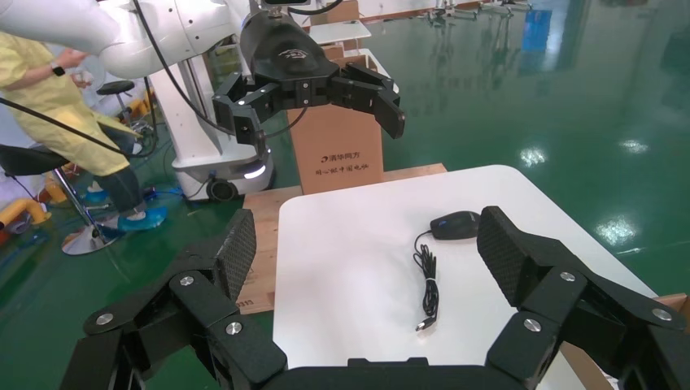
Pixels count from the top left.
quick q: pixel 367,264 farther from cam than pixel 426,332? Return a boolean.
true

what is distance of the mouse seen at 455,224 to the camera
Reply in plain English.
Close to 68.2 cm.

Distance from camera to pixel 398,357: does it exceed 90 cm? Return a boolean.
false

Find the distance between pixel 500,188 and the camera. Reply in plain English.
The depth is 80.3 cm.

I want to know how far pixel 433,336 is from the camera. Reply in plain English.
51.0 cm from the camera.

